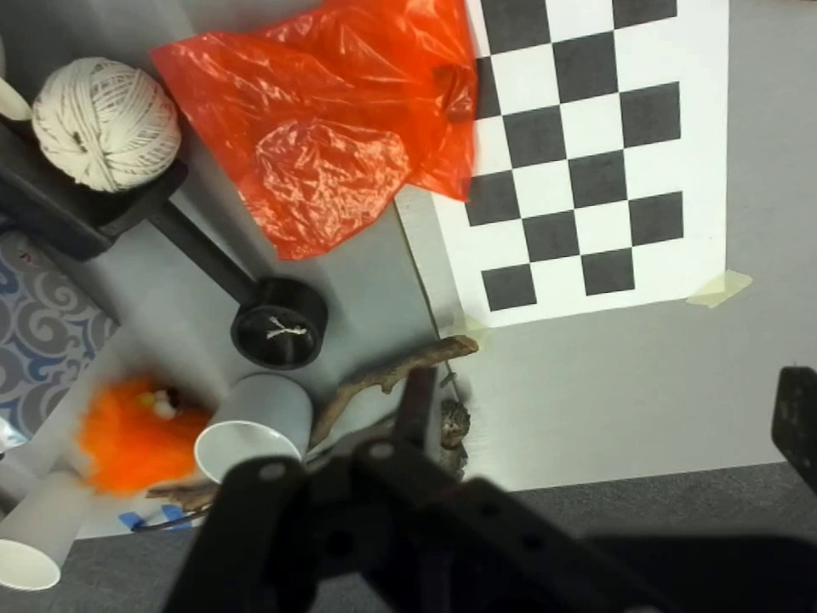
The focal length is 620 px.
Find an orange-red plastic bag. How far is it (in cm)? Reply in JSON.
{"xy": [328, 100], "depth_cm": 40.5}
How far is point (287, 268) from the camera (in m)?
0.495
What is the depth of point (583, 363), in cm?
55.5
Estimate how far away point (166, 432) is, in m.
0.533
